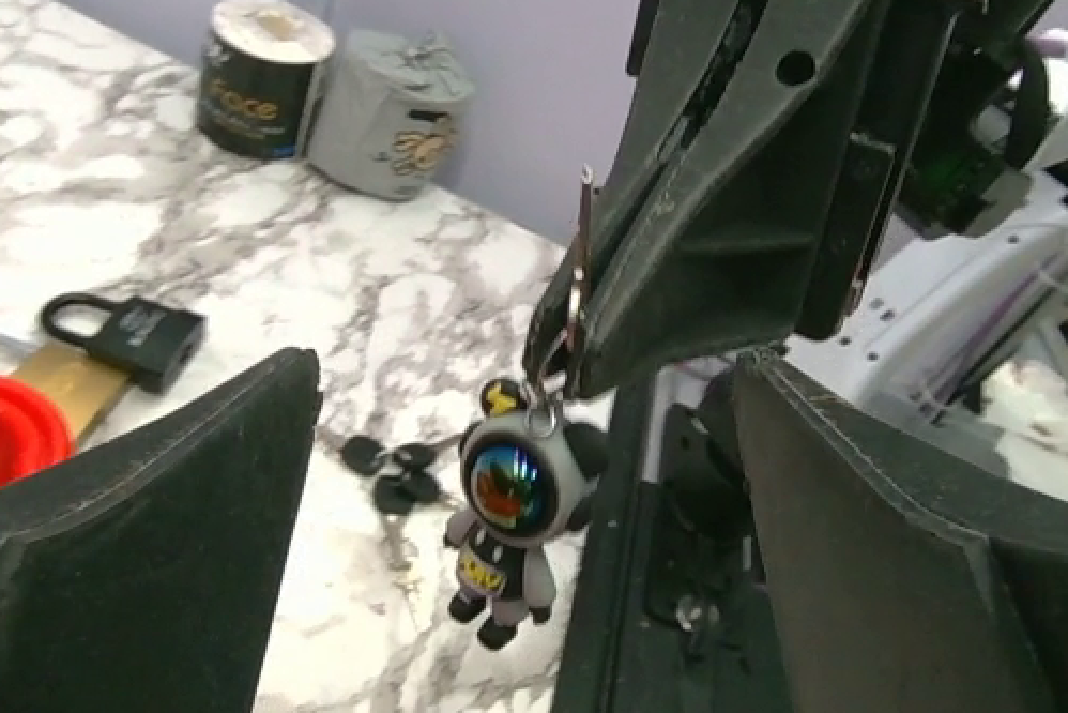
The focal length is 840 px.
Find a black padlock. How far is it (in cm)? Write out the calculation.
Position in the image: (148, 339)
Edges: (44, 310), (188, 358)
Apparent size = sqrt((188 - 44)**2 + (358 - 310)**2) = 152 px
Real size ~ 9.2 cm
Distance = focal length * real size / apparent size = 840 * 9.2 / 152 = 50.8 cm
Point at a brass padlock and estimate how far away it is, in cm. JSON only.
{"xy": [80, 384], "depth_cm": 46.9}
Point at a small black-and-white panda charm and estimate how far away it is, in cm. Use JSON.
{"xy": [534, 467], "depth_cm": 15.9}
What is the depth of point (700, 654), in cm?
52.4
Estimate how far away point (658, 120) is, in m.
0.178
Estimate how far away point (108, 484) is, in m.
0.087
